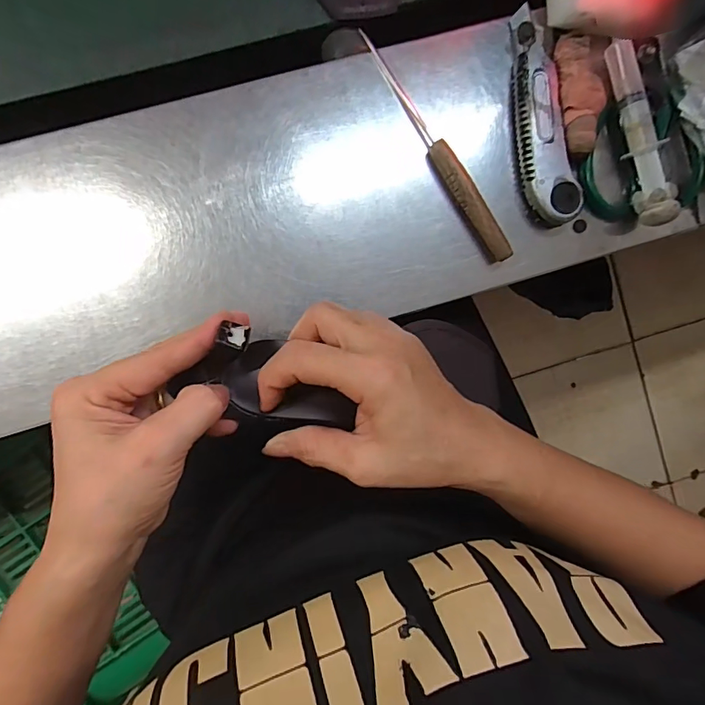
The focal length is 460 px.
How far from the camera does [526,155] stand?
13.78 inches

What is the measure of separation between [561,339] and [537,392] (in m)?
0.16

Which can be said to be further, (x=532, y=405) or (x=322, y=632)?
(x=532, y=405)

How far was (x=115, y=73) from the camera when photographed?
35.4 centimetres

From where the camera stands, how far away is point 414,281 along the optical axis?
0.36 metres

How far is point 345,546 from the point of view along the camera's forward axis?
0.26 meters

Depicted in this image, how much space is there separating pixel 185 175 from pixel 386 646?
320 mm

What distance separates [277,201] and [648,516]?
322 millimetres

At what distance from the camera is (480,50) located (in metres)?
0.36

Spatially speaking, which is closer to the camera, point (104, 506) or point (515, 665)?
point (515, 665)

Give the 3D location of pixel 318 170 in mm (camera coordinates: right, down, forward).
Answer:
(-25, -137, 347)

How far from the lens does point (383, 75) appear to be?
34.9 centimetres

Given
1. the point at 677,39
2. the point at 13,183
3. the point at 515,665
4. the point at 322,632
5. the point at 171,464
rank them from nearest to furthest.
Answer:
the point at 515,665 → the point at 322,632 → the point at 171,464 → the point at 13,183 → the point at 677,39

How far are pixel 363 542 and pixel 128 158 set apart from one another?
307 millimetres

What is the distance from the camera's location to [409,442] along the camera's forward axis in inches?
9.18

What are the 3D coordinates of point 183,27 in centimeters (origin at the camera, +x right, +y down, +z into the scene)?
(-13.0, -25.0, 35.6)

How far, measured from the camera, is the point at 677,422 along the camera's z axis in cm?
127.7

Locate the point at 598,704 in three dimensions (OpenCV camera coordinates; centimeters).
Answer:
(8.8, 12.6, 16.6)

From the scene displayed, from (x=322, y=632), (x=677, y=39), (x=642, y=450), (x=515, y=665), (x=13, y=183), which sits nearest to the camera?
(x=515, y=665)

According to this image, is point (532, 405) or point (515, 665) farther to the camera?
point (532, 405)

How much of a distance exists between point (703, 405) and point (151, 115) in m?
1.52

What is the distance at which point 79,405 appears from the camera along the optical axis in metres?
0.22

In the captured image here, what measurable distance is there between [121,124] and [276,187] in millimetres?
119
